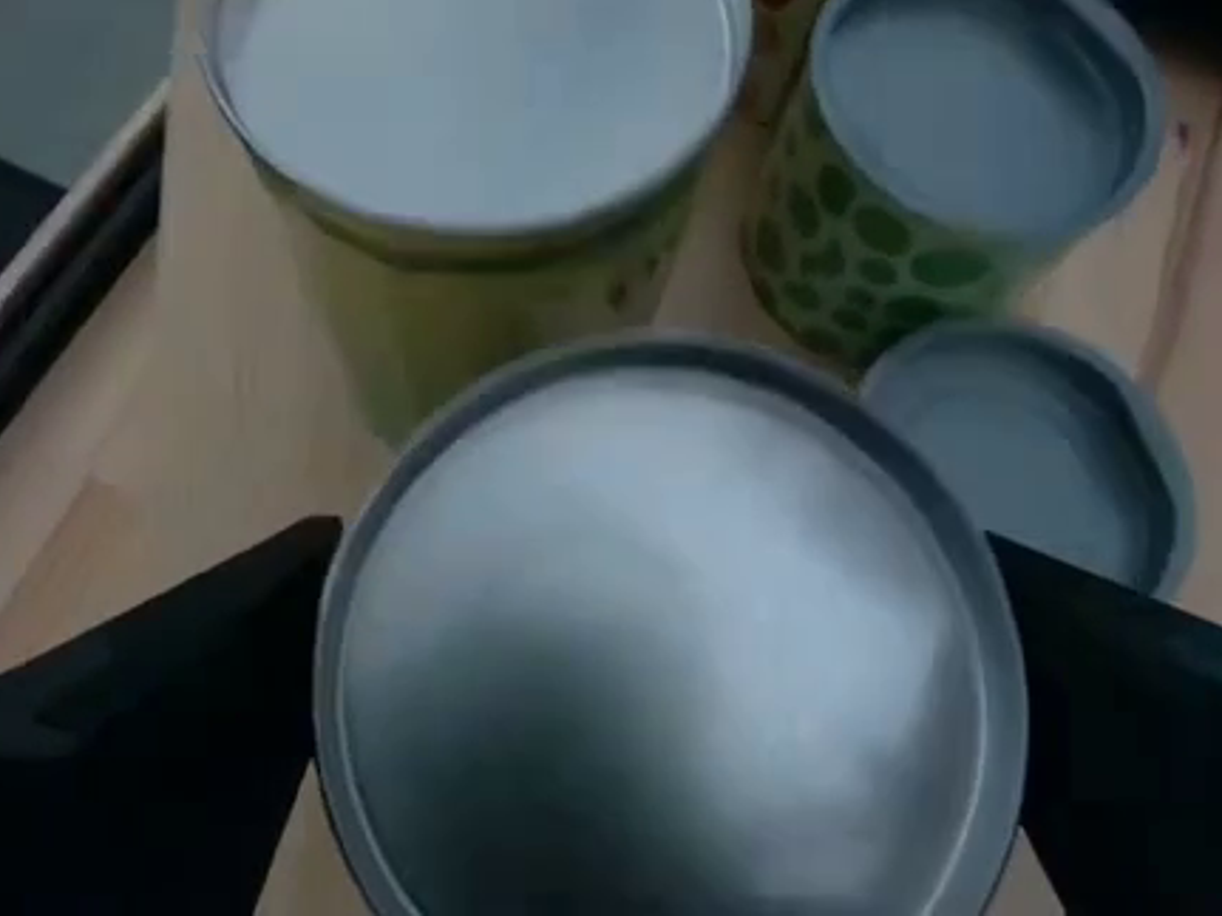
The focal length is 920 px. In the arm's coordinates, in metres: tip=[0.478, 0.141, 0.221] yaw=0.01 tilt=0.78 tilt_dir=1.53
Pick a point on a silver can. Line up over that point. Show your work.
Silver can: at (673, 648)
Spot straight below the gripper: (660, 574)
Offset right in the image ~ -0.002 m
Offset up in the image ~ -0.012 m
Image right, in the arm's axes = (cos(yaw), sin(yaw)) = (cos(0.01), sin(0.01)) = (1.000, 0.010)
Image up, in the arm's axes = (-sin(yaw), cos(yaw)) = (-0.010, 1.000)
Move = offset right * image right + offset up * image up = -0.002 * (1.000, 0.010) + (-0.012) * (-0.010, 1.000) = (-0.002, -0.012) m
New position = tip + move = (0.478, 0.141) + (-0.002, -0.012) = (0.476, 0.129) m
Distance to move = sqrt((-0.002)**2 + (-0.012)**2) = 0.012 m
Lined up before the move (within 0.02 m)? 0.012 < 0.02, so yes
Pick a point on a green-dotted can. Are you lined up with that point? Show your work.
Green-dotted can: at (954, 165)
Spot straight below the gripper: (660, 574)
Offset right in the image ~ 0.057 m
Offset up in the image ~ 0.079 m
Image right, in the arm's axes = (cos(yaw), sin(yaw)) = (cos(0.01), sin(0.01)) = (1.000, 0.010)
Image up, in the arm's axes = (-sin(yaw), cos(yaw)) = (-0.010, 1.000)
Move = offset right * image right + offset up * image up = 0.057 * (1.000, 0.010) + 0.079 * (-0.010, 1.000) = (0.056, 0.080) m
New position = tip + move = (0.478, 0.141) + (0.056, 0.080) = (0.534, 0.221) m
Distance to move = sqrt(0.056**2 + 0.080**2) = 0.098 m
Lined up (within 0.02 m)? 0.098 >= 0.02, so no
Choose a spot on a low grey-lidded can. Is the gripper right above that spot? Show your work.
Low grey-lidded can: at (1033, 449)
Spot straight below the gripper: (660, 574)
Offset right in the image ~ 0.079 m
Offset up in the image ~ 0.038 m
Image right, in the arm's axes = (cos(yaw), sin(yaw)) = (cos(0.01), sin(0.01)) = (1.000, 0.010)
Image up, in the arm's axes = (-sin(yaw), cos(yaw)) = (-0.010, 1.000)
Move = offset right * image right + offset up * image up = 0.079 * (1.000, 0.010) + 0.038 * (-0.010, 1.000) = (0.079, 0.039) m
New position = tip + move = (0.478, 0.141) + (0.079, 0.039) = (0.557, 0.180) m
Distance to move = sqrt(0.079**2 + 0.039**2) = 0.088 m
Lined up (within 0.02 m)? 0.088 >= 0.02, so no
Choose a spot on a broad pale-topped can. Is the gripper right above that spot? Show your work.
Broad pale-topped can: at (480, 69)
Spot straight below the gripper: (660, 574)
Offset right in the image ~ -0.023 m
Offset up in the image ~ 0.057 m
Image right, in the arm's axes = (cos(yaw), sin(yaw)) = (cos(0.01), sin(0.01)) = (1.000, 0.010)
Image up, in the arm's axes = (-sin(yaw), cos(yaw)) = (-0.010, 1.000)
Move = offset right * image right + offset up * image up = -0.023 * (1.000, 0.010) + 0.057 * (-0.010, 1.000) = (-0.024, 0.057) m
New position = tip + move = (0.478, 0.141) + (-0.024, 0.057) = (0.454, 0.198) m
Distance to move = sqrt((-0.024)**2 + 0.057**2) = 0.062 m
Lined up (within 0.02 m)? 0.062 >= 0.02, so no
